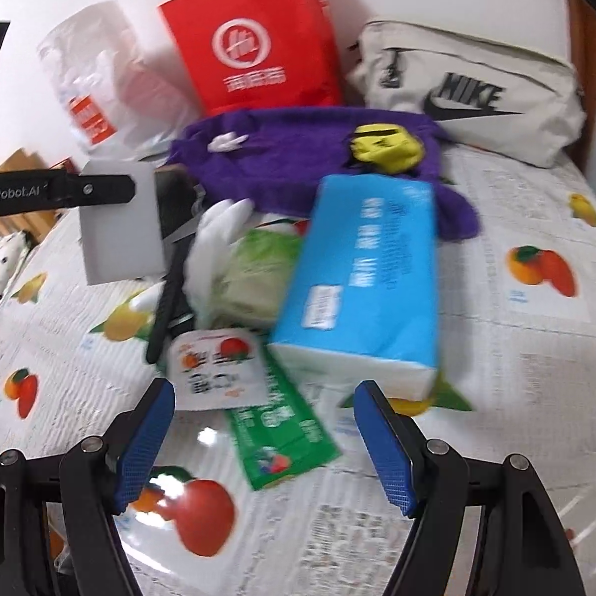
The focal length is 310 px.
Determine the physical width of the white sachet at <215, 369>. No need to be exact.

That'd be about 69 mm.

What's the distance to the green sachet at <282, 439> from the camera position? No need to be exact.

About 173 mm from the camera.

The white sachet at <215, 369> is how far from the camera? No need to be exact.

Close to 199 mm.

